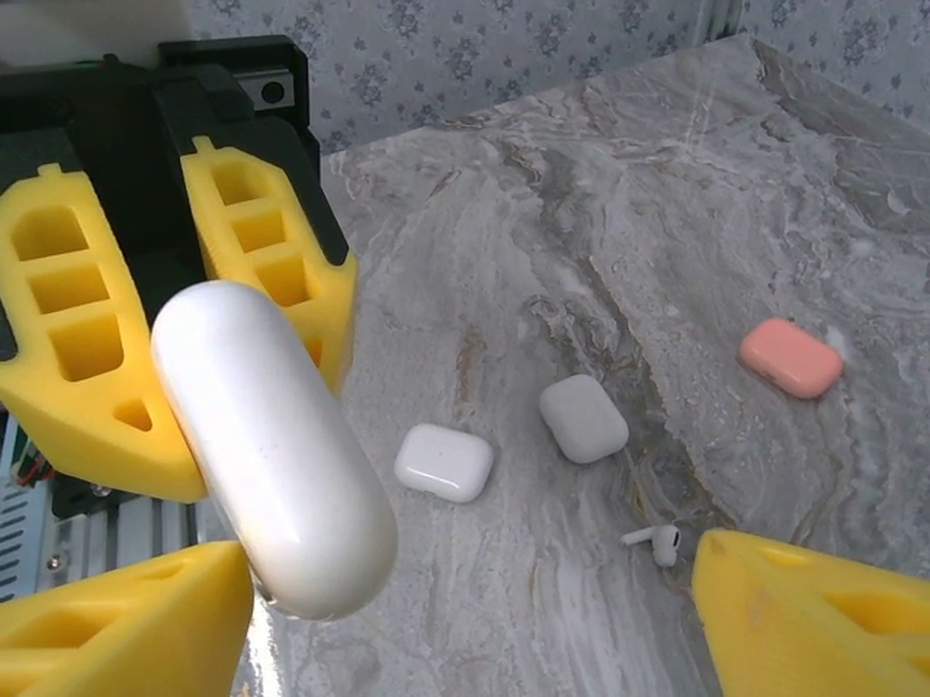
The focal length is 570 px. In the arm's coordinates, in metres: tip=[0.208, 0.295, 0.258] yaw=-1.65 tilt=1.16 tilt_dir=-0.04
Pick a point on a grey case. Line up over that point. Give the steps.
Grey case: pixel (583, 418)
Spot straight below the gripper: below the picture
Offset right in the picture ≈ 0.055 m
Offset up in the picture ≈ 0.169 m
Picture right, in the arm's axes = (cos(yaw), sin(yaw)) = (cos(-1.65), sin(-1.65)) = (-0.079, -0.997)
Picture up, in the arm's axes = (-sin(yaw), cos(yaw)) = (0.997, -0.079)
Move = offset right * picture right + offset up * picture up = 0.055 * (-0.079, -0.997) + 0.169 * (0.997, -0.079) = (0.164, -0.068) m
Target = tip + move = (0.208, 0.295) + (0.164, -0.068) = (0.372, 0.227) m
Distance to move = sqrt(0.164^2 + (-0.068)^2) = 0.178 m
Lined up already (within 0.02 m)? 0.178 >= 0.02, so no
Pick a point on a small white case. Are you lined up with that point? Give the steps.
Small white case: pixel (443, 462)
Spot straight below the gripper: below the picture
Offset right in the picture ≈ -0.035 m
Offset up in the picture ≈ 0.145 m
Picture right, in the arm's axes = (cos(yaw), sin(yaw)) = (cos(-1.65), sin(-1.65)) = (-0.079, -0.997)
Picture up, in the arm's axes = (-sin(yaw), cos(yaw)) = (0.997, -0.079)
Move = offset right * picture right + offset up * picture up = -0.035 * (-0.079, -0.997) + 0.145 * (0.997, -0.079) = (0.147, 0.023) m
Target = tip + move = (0.208, 0.295) + (0.147, 0.023) = (0.355, 0.318) m
Distance to move = sqrt(0.147^2 + 0.023^2) = 0.149 m
Lined up (within 0.02 m)? 0.149 >= 0.02, so no
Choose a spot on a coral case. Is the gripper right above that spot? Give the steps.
Coral case: pixel (791, 357)
Spot straight below the gripper: below the picture
Offset right in the picture ≈ 0.196 m
Offset up in the picture ≈ 0.205 m
Picture right, in the arm's axes = (cos(yaw), sin(yaw)) = (cos(-1.65), sin(-1.65)) = (-0.079, -0.997)
Picture up, in the arm's axes = (-sin(yaw), cos(yaw)) = (0.997, -0.079)
Move = offset right * picture right + offset up * picture up = 0.196 * (-0.079, -0.997) + 0.205 * (0.997, -0.079) = (0.189, -0.212) m
Target = tip + move = (0.208, 0.295) + (0.189, -0.212) = (0.397, 0.083) m
Distance to move = sqrt(0.189^2 + (-0.212)^2) = 0.284 m
Lined up (within 0.02 m)? 0.284 >= 0.02, so no
